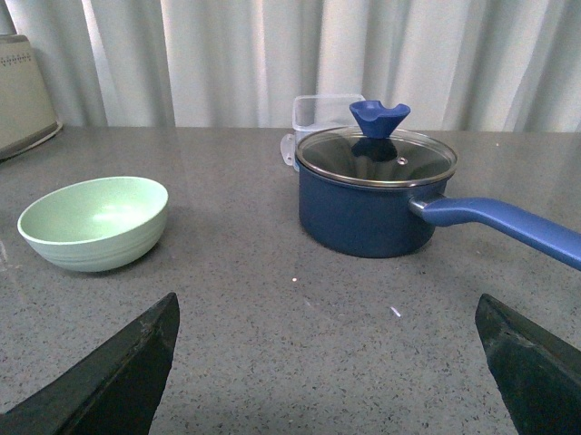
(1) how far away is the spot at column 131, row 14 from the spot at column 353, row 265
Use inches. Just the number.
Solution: 26.0
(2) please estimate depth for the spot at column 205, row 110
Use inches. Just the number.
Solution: 30.4
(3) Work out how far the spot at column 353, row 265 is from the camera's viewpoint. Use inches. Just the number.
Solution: 14.5
